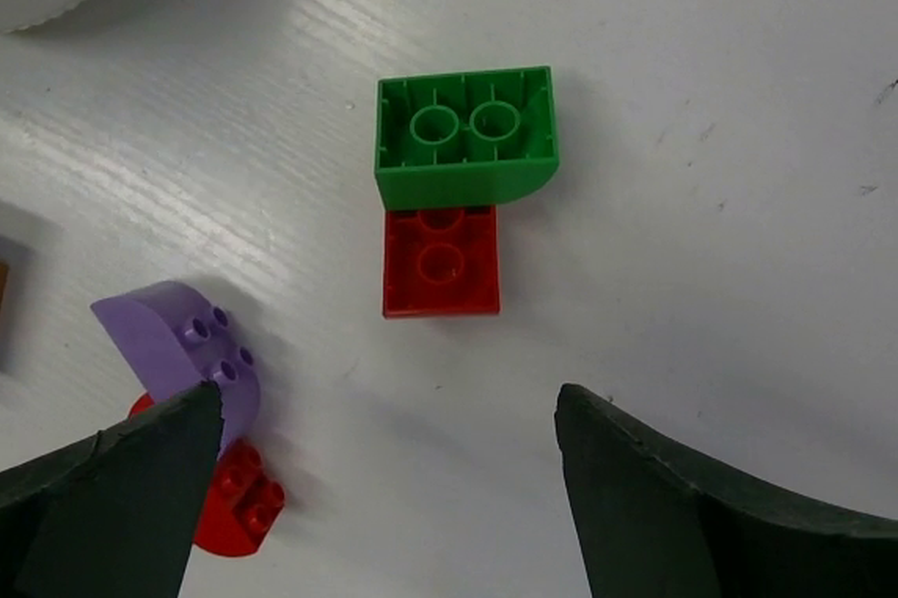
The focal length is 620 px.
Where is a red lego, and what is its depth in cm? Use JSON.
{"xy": [443, 272], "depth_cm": 17.6}
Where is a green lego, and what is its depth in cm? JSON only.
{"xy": [467, 138], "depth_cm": 16.6}
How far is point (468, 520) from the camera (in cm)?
22.4
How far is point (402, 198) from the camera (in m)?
0.170
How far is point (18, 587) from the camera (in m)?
0.075
